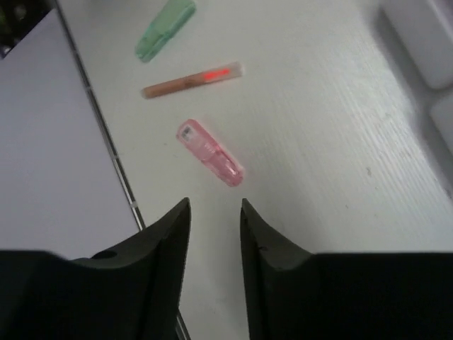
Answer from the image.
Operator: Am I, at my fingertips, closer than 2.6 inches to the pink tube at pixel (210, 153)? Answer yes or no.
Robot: no
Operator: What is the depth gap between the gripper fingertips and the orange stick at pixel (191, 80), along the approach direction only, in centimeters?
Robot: 17.8 centimeters
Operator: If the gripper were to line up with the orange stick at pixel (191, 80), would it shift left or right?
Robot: left
